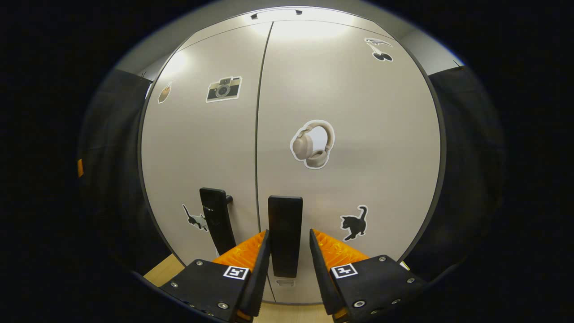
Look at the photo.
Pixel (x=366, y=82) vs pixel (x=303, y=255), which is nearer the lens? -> pixel (x=366, y=82)
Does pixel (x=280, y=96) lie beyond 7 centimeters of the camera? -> yes
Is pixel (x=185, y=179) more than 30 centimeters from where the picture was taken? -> no
